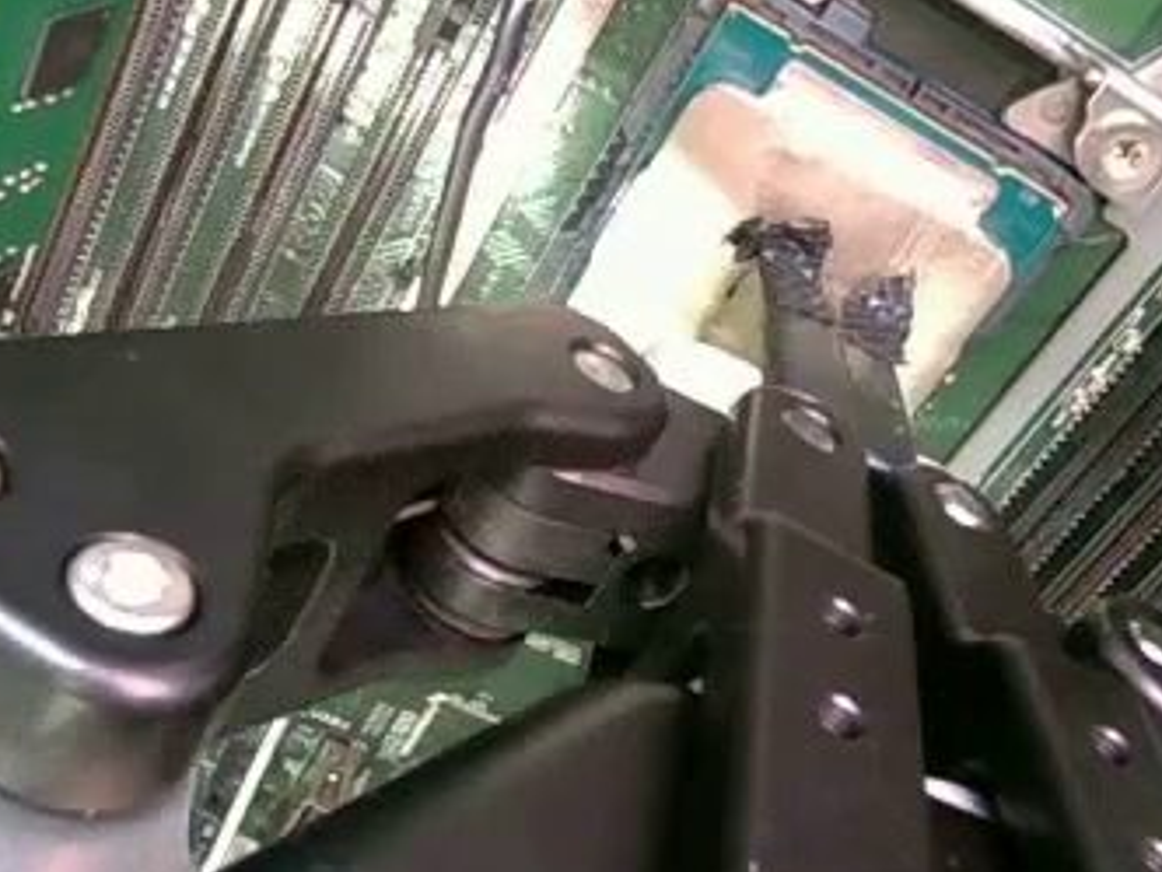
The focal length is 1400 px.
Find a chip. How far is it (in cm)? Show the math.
Location: (75, 40)
Edge pixels: (48, 99), (86, 9)
Apparent span = √((86 − 48)² + (99 − 9)²) = 98 px
Actual span ≈ 1.0 cm
Depth = focal length × actual span / apparent span = 1400 × 1.0 / 98 = 14.3 cm
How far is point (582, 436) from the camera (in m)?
0.10
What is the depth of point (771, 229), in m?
0.16
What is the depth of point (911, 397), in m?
0.17
